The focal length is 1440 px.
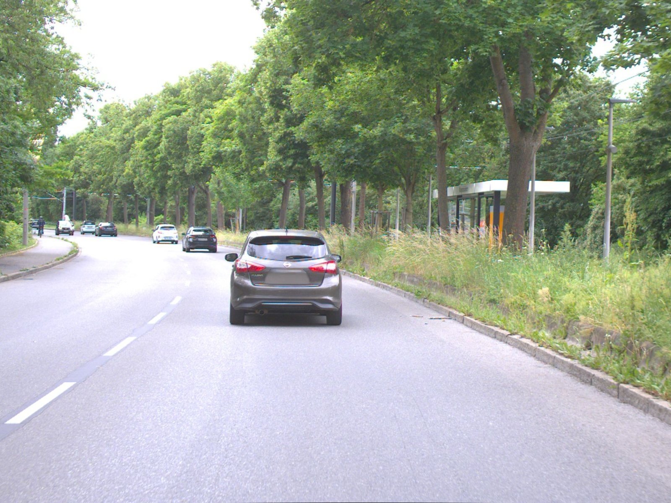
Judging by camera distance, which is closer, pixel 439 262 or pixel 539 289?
pixel 539 289

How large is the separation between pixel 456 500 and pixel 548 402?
481cm

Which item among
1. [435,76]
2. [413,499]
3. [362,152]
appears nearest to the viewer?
[413,499]

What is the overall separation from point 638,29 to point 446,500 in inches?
332

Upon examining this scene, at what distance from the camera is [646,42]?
14.6 meters

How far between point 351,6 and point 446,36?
2.09 metres

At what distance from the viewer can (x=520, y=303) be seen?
67.8ft

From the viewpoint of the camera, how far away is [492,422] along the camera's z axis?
11.5 meters

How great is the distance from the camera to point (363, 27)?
2687 centimetres

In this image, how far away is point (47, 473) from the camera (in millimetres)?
8971

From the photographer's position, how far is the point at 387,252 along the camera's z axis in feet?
142

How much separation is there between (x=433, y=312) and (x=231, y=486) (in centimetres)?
1821

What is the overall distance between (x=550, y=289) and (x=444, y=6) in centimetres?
853

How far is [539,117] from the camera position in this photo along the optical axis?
29.8m

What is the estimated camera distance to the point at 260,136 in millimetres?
76317

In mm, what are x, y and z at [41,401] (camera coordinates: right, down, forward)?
(-2596, 1315, 12742)

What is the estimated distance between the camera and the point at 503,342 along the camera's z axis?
19690mm

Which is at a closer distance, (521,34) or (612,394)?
(612,394)

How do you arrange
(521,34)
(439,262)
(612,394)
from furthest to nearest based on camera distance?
1. (439,262)
2. (521,34)
3. (612,394)

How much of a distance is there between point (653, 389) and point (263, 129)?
6407 centimetres

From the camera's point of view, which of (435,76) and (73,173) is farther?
(73,173)

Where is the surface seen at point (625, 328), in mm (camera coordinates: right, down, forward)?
(3174, 838, 15658)

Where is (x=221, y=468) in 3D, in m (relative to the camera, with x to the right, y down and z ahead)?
(-0.73, 1.39, 9.30)
